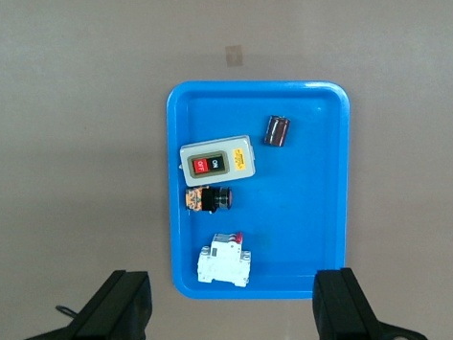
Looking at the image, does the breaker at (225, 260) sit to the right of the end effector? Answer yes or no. no
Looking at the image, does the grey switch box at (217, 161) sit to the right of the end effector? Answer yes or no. no
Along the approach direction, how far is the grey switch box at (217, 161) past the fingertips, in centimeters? 35.3
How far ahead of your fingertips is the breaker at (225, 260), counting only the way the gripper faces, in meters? 0.380
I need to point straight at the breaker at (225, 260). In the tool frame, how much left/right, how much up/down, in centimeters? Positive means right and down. -3.6, 13.8
